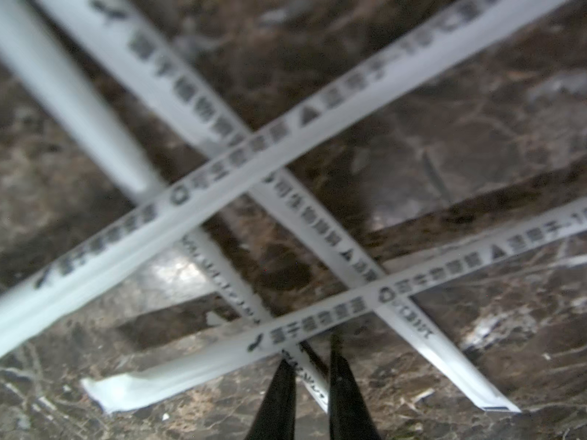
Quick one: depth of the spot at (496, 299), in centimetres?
8.0 centimetres

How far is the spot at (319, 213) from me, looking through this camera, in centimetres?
6.4 centimetres

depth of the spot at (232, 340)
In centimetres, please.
8.7 centimetres

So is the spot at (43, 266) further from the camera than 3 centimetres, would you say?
Yep

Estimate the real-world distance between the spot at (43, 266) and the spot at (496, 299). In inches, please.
5.6 inches

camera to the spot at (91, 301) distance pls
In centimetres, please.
8.2 centimetres

